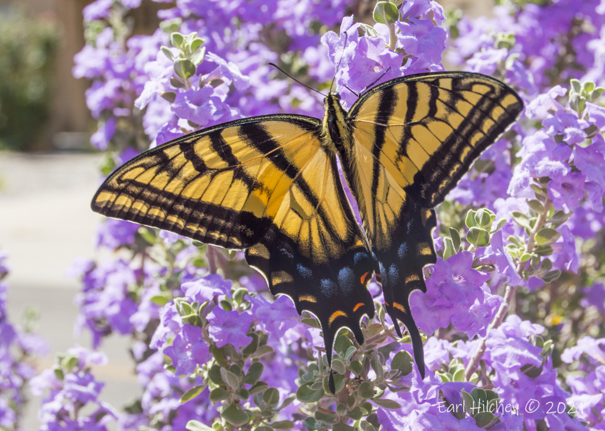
1. So how far away from us is the purple flower @ 455,298 in this picture (centimetres)? Return JSON.
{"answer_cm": 17.4}
2. So how far away from us is the plant stem @ 507,294 in this picture (centimetres)? Return JSON.
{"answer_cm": 20.1}
3. So how far away from us is the yellow and black butterfly in this picture (centimetres)? Return JSON.
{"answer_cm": 20.0}
4. What would you say the width of the plant stem @ 507,294 is (centimetres)? Return JSON.
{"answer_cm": 0.2}
5. I need the width of the purple flower @ 455,298. [centimetres] Return JSON.
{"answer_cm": 2.0}
